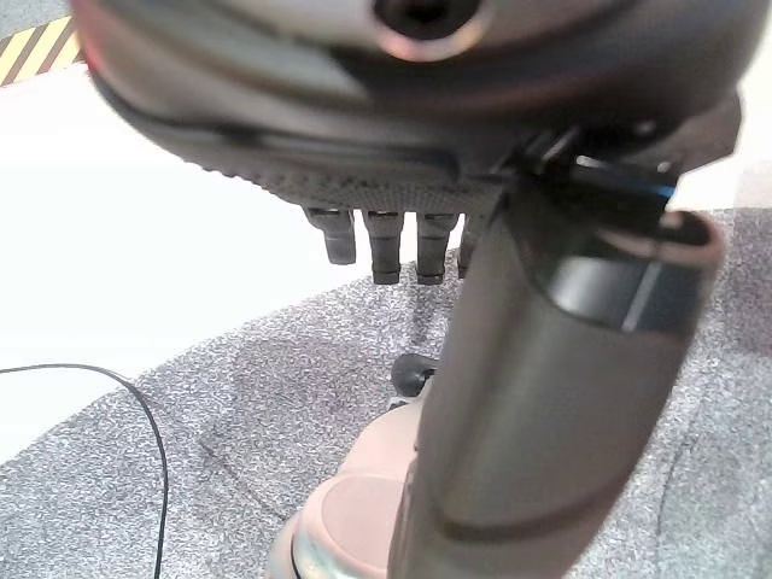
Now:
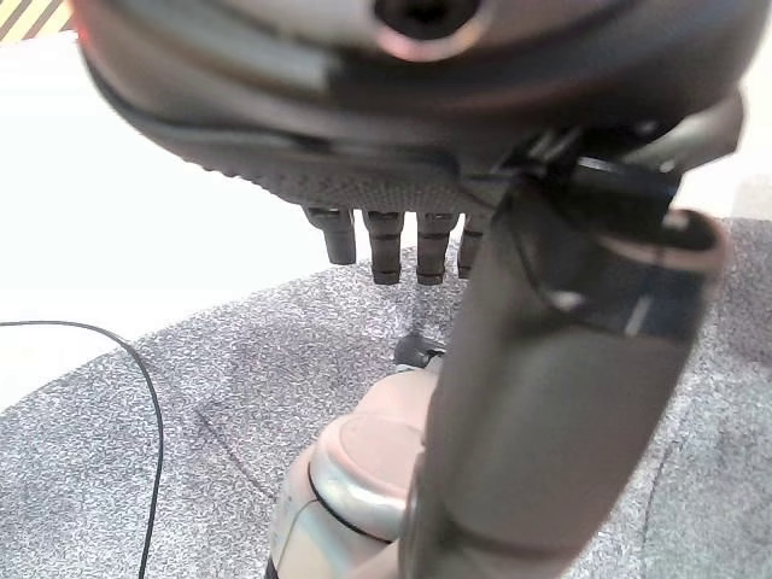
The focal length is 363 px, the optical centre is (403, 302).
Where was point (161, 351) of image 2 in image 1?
[160, 387]
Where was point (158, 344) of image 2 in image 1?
[157, 380]
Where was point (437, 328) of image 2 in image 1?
[432, 345]
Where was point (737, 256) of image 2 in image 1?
[742, 248]
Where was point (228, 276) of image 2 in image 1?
[220, 308]
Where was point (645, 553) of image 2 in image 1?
[659, 557]
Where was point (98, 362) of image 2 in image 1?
[101, 402]
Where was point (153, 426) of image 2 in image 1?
[160, 461]
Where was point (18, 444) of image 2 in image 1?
[33, 486]
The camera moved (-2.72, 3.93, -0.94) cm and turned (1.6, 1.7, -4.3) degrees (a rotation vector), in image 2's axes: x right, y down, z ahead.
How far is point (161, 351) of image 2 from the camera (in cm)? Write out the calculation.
Match in image 1: (160, 387)
Lens distortion: small
With the camera's turn undone = (160, 387) rotated by (-1.6, -1.7, 4.3) degrees = (136, 380)
Parallax in y = 380 − 351 = 29 px
Pixels from centre = 380 − 302 = 78 px
Depth = (focal length × move down − pixels from centre × move ahead) / parallax = (363 × 3.93 − 78 × (-0.94)) / 29 = (1426.59 − (-73.32)) / 29 = 1499.91 / 29 = 51.7 cm
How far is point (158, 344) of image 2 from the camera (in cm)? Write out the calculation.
Match in image 1: (157, 380)
Lens distortion: small
With the camera's turn undone = (157, 380) rotated by (-1.6, -1.7, 4.3) degrees = (134, 373)
Parallax in y = 373 − 344 = 29 px
Pixels from centre = 373 − 302 = 71 px
Depth = (focal length × move down − pixels from centre × move ahead) / parallax = (363 × 3.93 − 71 × (-0.94)) / 29 = (1426.59 − (-66.74)) / 29 = 1493.33 / 29 = 51.5 cm
